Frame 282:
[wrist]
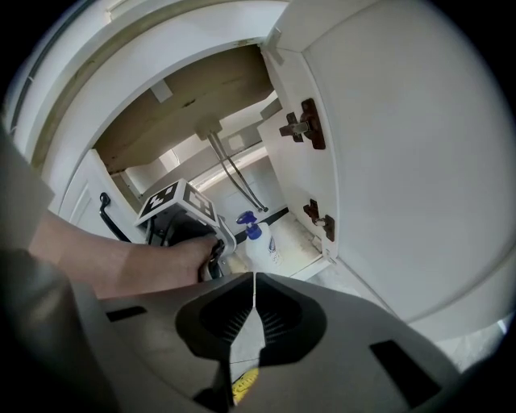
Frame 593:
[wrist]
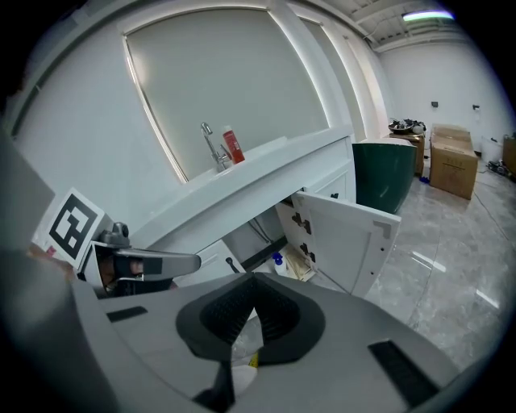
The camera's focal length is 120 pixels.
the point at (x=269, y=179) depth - 31.8 centimetres
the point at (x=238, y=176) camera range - 26.8 centimetres
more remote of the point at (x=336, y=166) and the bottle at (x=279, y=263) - the bottle at (x=279, y=263)
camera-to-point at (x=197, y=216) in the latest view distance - 27.3 centimetres
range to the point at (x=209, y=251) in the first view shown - 14.1 centimetres
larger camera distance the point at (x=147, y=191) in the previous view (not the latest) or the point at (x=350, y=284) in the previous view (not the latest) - the point at (x=147, y=191) in the previous view (not the latest)
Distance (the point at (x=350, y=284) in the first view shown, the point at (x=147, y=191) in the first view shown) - 80.4 centimetres
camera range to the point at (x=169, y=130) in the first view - 21.6 centimetres
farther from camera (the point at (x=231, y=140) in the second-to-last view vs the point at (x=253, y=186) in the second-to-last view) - the point at (x=253, y=186) in the second-to-last view
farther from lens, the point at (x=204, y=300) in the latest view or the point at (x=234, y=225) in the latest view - the point at (x=234, y=225) in the latest view
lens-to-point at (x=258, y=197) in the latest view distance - 32.3 centimetres
